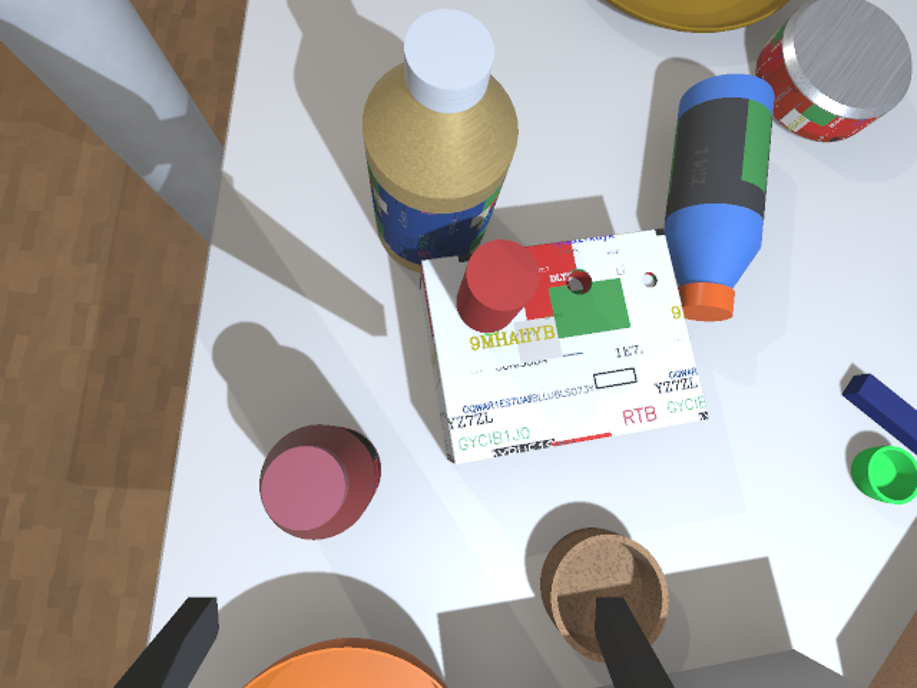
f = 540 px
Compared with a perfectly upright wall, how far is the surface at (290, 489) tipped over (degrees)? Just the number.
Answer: 90
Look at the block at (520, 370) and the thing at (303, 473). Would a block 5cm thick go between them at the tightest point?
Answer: no
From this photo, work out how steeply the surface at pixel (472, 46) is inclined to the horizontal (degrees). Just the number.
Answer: 0
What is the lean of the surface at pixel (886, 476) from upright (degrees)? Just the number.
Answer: 90
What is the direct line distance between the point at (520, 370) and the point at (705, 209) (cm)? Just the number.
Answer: 14
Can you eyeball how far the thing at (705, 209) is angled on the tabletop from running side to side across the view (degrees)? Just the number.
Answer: 79
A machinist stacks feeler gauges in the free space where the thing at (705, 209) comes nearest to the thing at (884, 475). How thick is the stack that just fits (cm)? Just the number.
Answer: 12
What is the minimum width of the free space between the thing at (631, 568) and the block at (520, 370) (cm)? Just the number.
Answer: 5
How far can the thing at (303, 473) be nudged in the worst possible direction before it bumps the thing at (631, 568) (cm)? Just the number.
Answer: 10
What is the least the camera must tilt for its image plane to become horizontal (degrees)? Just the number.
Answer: 11
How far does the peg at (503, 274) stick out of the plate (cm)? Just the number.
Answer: 5
